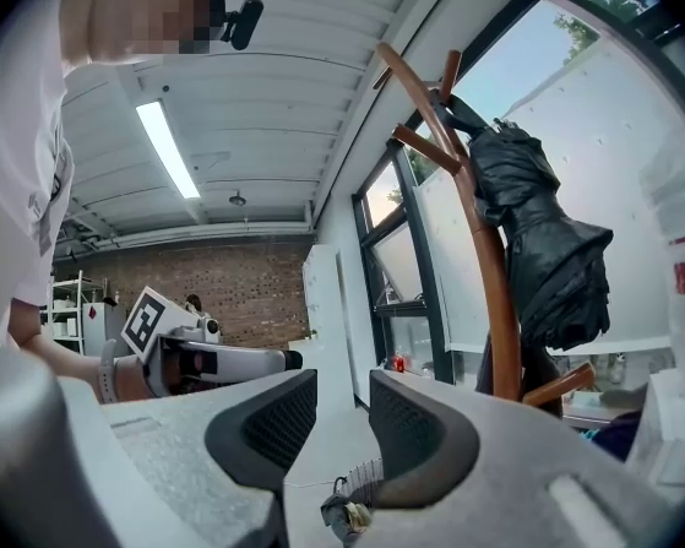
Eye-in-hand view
What's the distance from my viewpoint to the surface at column 205, row 148? [m] Round it. Tell me briefly.
Answer: Roughly 1.5 metres from the viewpoint.
Is there a rack in this image?
Answer: Yes.
Guess how far the surface at column 204, row 227 is from the lens. [m] Round it. Tell me briefly.
Answer: Depth: 2.7 metres.
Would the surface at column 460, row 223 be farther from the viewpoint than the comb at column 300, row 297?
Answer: I can't answer that: there isn't a comb in the photo.
